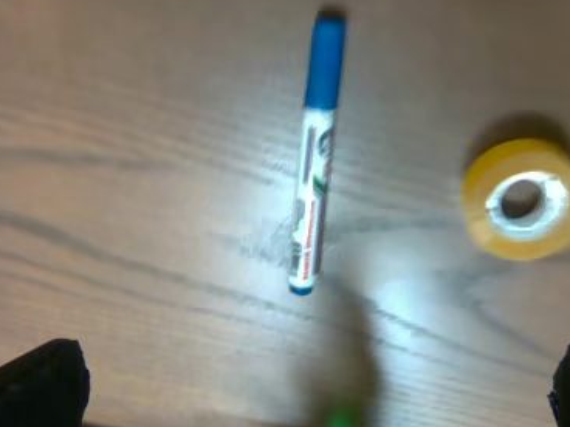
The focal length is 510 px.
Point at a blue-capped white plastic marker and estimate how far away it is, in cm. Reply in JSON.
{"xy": [330, 25], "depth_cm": 22.1}
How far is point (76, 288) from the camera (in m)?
0.29
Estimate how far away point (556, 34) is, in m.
0.22
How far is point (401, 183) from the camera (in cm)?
25.3
